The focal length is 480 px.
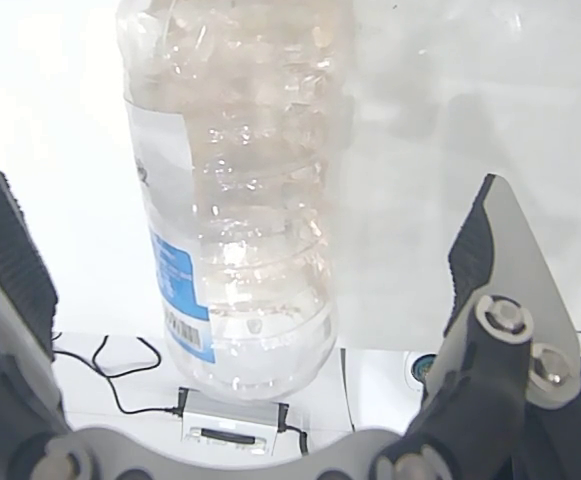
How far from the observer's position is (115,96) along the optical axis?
0.568ft

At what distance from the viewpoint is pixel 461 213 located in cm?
20.5

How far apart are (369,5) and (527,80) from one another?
63 millimetres

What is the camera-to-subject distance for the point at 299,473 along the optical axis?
6.8cm

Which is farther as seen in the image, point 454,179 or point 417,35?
point 454,179

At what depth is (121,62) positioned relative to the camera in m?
0.164

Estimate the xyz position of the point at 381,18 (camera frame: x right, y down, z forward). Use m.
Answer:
(0.031, -0.074, 0.154)

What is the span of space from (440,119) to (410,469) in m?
0.138

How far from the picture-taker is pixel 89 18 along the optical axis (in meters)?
0.154

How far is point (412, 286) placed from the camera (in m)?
0.230

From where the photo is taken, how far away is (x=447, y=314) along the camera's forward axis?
241 mm

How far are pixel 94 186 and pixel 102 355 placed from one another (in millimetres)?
1131

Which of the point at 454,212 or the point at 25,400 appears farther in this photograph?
the point at 454,212

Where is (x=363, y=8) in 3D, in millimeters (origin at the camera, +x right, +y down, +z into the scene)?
(25, -77, 152)

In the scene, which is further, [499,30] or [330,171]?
[330,171]

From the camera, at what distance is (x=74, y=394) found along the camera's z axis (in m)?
1.300

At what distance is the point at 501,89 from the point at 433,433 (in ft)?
0.446

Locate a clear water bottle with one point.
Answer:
(231, 124)
